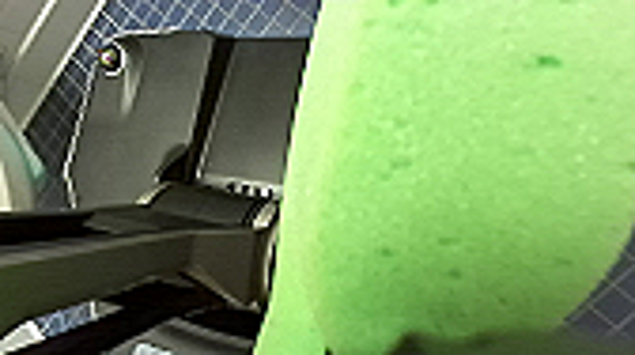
[request] Who's closer to the camera, pixel (258, 262) or pixel (115, 141)?
[reply] pixel (258, 262)
[request] Who's closer to the camera, pixel (202, 134) or pixel (20, 50)?
[reply] pixel (202, 134)
[request] Who's closer to the camera, pixel (179, 179) or pixel (217, 277)?
[reply] pixel (217, 277)
[request] How far off is pixel (20, 50) from pixel (202, 134)?
[reply] 0.753 metres
[request] What depth would a depth sensor at the camera report for pixel (614, 288)?
[reply] 0.496 metres
[request] Kindly provide the distance between pixel (614, 288) and pixel (115, 141).
[reply] 0.806 metres
